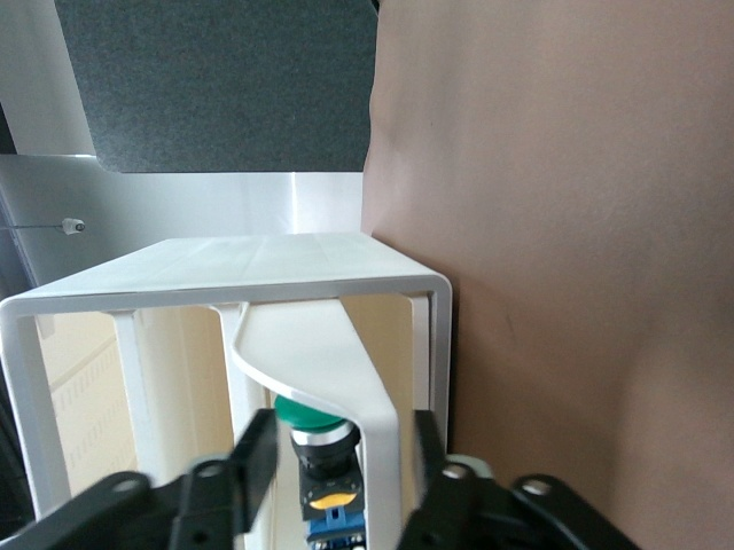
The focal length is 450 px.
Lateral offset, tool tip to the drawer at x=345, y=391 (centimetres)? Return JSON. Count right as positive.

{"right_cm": 0.1}

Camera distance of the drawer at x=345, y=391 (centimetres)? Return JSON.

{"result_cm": 16.4}

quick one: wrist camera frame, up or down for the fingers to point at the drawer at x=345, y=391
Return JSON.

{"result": "up"}

